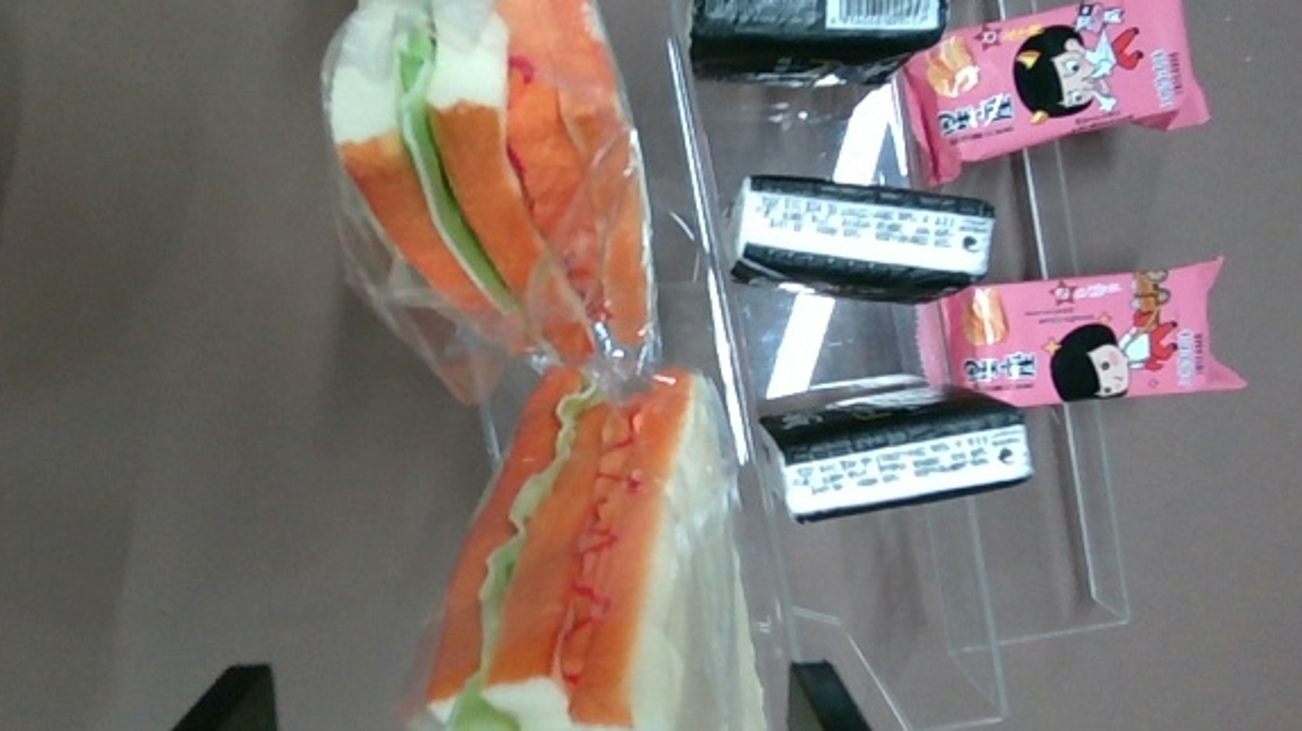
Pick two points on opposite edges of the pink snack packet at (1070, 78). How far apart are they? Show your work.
True size ≈ 10.4 cm
Edges: (910, 116), (1190, 50)
Apparent size = √((1190 − 910)² + (116 − 50)²) = 288 px
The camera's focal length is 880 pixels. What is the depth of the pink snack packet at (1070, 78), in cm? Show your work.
Distance = focal length × true size / apparent size = 880 × 10.4 / 288 = 31.8 cm
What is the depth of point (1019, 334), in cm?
33.4
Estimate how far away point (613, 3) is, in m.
0.39
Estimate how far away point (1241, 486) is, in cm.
40.4
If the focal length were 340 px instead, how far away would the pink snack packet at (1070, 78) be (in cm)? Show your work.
Distance = focal length × true size / apparent size = 340 × 10.4 / 288 = 12.3 cm
